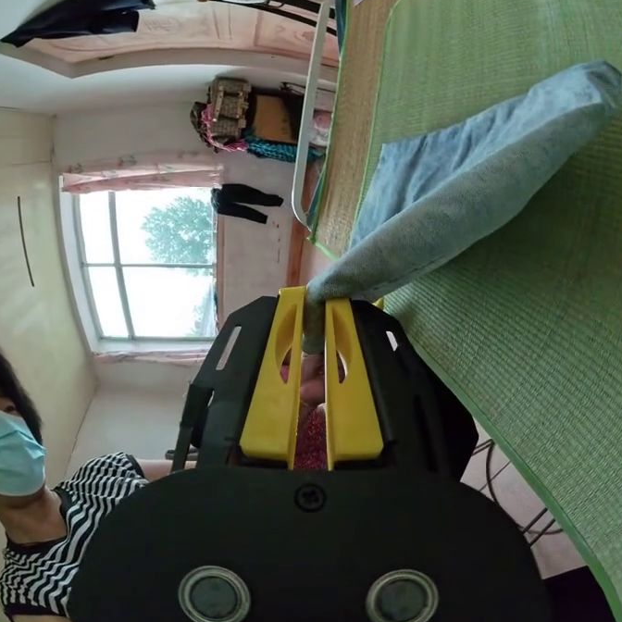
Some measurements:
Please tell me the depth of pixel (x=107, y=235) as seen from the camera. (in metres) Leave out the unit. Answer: 2.87
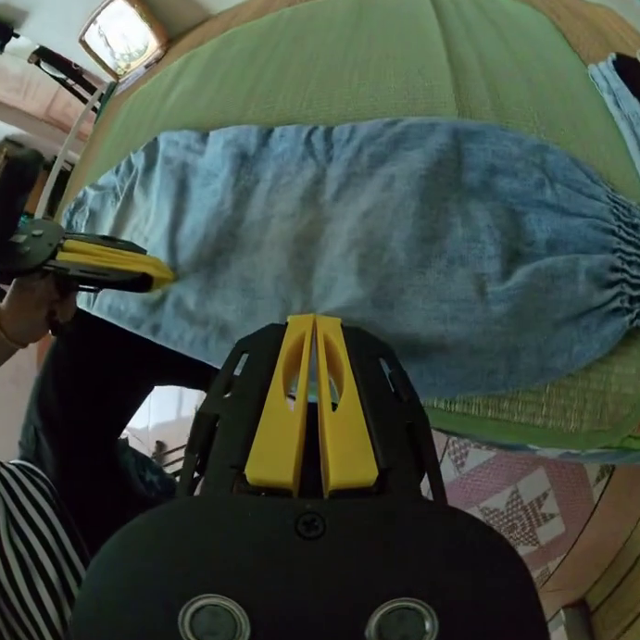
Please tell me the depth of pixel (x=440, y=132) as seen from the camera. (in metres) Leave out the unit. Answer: 0.19
